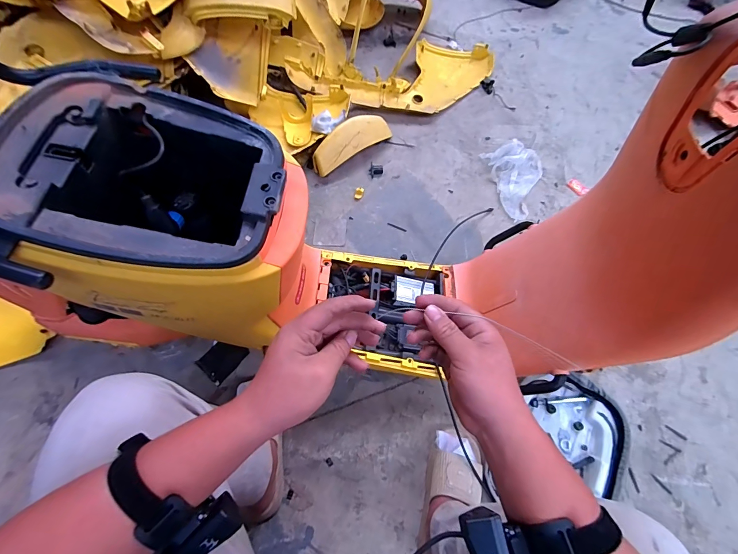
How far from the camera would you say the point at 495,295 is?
0.710 metres

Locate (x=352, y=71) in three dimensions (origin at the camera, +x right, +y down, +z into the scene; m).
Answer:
(-0.064, -0.801, 1.328)

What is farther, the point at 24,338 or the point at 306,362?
the point at 24,338

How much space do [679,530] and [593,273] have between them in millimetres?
668

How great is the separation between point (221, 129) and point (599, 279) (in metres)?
0.587

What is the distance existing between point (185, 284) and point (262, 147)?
8.71 inches

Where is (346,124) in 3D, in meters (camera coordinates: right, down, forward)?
(-0.072, -0.494, 1.106)

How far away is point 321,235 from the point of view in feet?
3.387

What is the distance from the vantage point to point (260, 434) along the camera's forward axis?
0.950 feet

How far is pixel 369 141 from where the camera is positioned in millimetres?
1137

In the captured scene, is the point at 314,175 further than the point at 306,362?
Yes

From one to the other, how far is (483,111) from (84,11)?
129.5cm

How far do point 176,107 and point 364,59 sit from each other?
1196 millimetres

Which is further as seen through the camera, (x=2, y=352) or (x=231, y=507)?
(x=2, y=352)

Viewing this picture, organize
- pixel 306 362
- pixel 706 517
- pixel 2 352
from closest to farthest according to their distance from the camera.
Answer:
pixel 306 362
pixel 706 517
pixel 2 352

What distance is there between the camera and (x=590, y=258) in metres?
0.521

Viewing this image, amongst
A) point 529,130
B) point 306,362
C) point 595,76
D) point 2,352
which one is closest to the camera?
point 306,362

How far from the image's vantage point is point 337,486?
0.745 metres

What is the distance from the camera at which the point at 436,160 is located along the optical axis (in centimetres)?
119.2

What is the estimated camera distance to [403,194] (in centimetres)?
111.6

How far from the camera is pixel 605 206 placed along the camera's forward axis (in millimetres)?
503

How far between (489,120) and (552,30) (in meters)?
0.711

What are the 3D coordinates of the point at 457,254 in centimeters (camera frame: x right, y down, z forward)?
(27.0, -6.9, 103.5)
